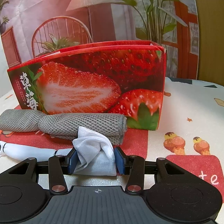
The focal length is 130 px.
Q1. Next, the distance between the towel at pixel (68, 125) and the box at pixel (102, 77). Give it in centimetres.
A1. 8.6 centimeters.

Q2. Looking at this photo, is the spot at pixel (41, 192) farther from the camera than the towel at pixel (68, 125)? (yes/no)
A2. No.

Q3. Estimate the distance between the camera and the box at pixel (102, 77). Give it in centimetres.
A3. 17.6 centimeters.

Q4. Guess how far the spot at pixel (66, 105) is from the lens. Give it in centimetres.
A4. 22.0 centimeters.

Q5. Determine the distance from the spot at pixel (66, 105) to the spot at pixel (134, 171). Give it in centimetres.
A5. 18.3 centimeters.

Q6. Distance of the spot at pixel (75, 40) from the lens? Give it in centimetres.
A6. 57.3 centimeters.

